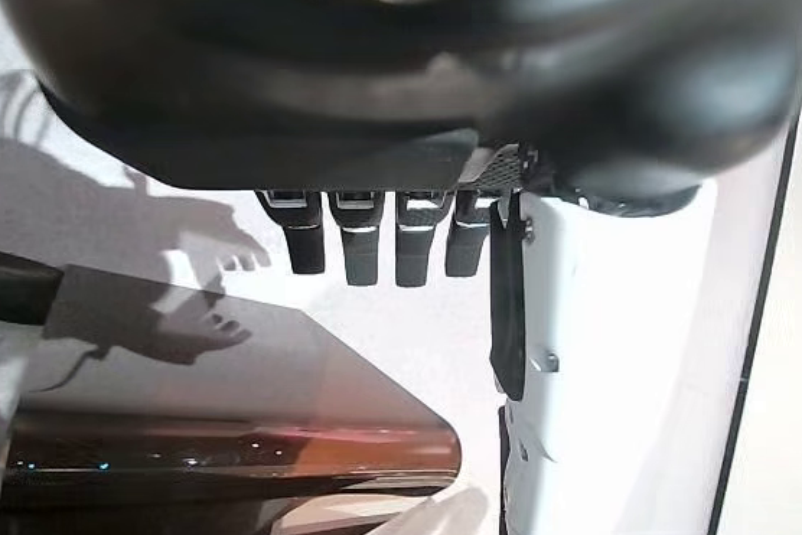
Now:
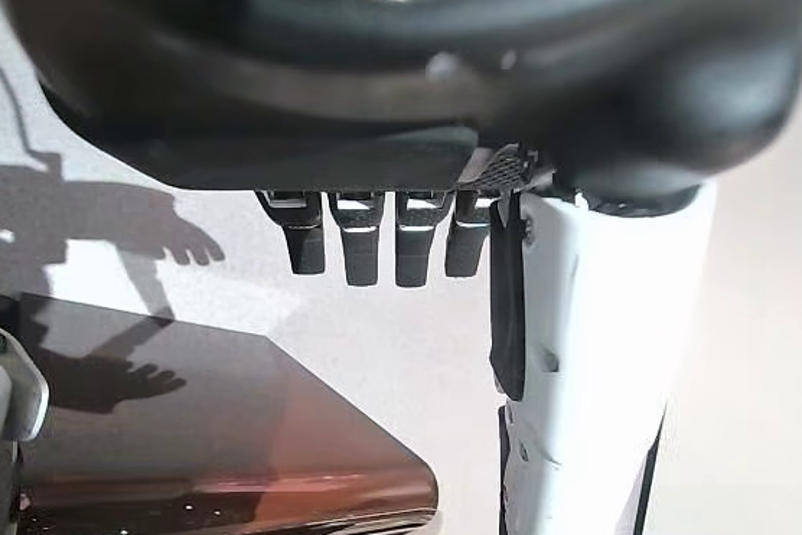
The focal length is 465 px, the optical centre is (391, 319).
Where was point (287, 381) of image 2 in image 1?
[318, 348]
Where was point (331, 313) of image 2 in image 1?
[369, 289]
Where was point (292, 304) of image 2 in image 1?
[329, 280]
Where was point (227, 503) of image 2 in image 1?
[235, 446]
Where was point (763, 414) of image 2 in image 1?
out of view
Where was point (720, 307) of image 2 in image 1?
out of view
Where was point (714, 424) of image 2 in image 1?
[799, 415]
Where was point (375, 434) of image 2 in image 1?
[402, 398]
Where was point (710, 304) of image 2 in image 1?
[793, 284]
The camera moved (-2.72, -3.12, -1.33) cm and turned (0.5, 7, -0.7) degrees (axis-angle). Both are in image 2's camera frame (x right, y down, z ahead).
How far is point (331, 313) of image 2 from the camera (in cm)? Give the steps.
Match in image 1: (369, 289)
Lens distortion: small
Corrected for the turn = (369, 289) rotated by (-0.5, -7, 0.7) degrees = (312, 292)
Shift in y = 292 - 313 = -21 px
Pixels from centre = 292 - 319 = -27 px
Depth = (focal length · move down - pixels from centre · move ahead) / shift = (465 · (-3.12) - (-27) · (-1.33)) / (-21) = (-1450.8 - 35.91) / (-21) = -1486.71 / (-21) = 70.8 cm
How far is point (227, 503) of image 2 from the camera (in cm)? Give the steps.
Match in image 1: (235, 446)
Lens distortion: small
Corrected for the turn = (235, 446) rotated by (-0.5, -7, 0.7) degrees = (167, 455)
Shift in x = 167 - 227 = -60 px
Pixels from centre = 167 - 391 = -224 px
Depth = (focal length · move right - pixels from centre · move ahead) / shift = (465 · (-2.72) - (-224) · (-1.33)) / (-60) = (-1264.8 - 297.92) / (-60) = -1562.72 / (-60) = 26.0 cm
